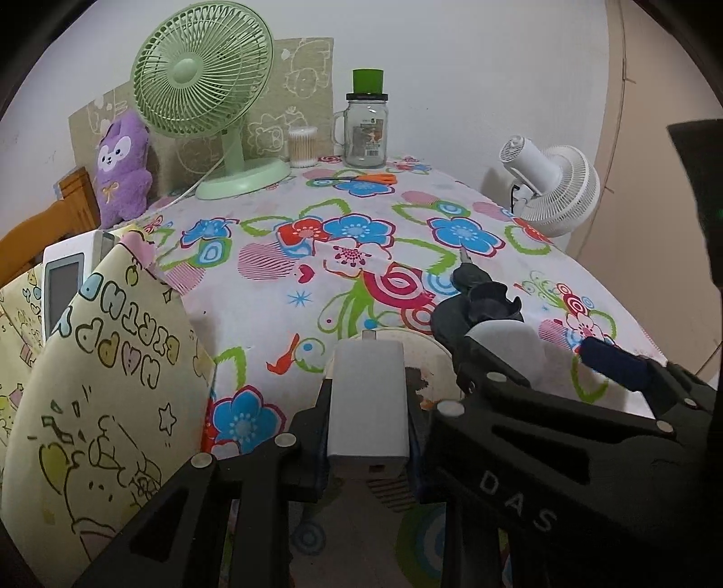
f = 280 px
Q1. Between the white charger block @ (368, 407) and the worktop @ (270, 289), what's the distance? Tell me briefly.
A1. Measured point to point, the white charger block @ (368, 407) and the worktop @ (270, 289) are 5.6 inches apart.

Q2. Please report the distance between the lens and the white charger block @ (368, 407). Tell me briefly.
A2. The white charger block @ (368, 407) lies at roughly 3.4 inches from the camera.

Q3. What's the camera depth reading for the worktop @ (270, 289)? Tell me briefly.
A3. The camera is separated from the worktop @ (270, 289) by 7.8 inches.

